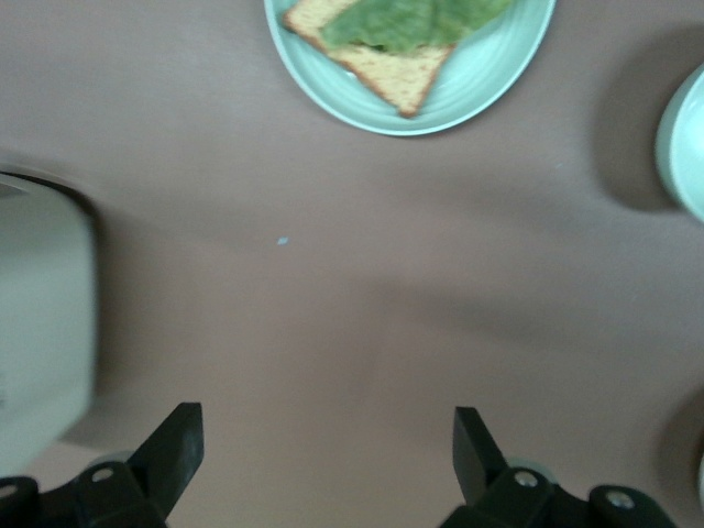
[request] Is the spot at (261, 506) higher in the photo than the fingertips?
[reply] No.
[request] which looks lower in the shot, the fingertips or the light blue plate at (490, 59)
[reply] The fingertips.
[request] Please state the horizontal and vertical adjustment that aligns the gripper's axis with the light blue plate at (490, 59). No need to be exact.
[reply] Right 11 centimeters, then up 20 centimeters.
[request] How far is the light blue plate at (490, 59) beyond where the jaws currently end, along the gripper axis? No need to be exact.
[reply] 17 centimeters.
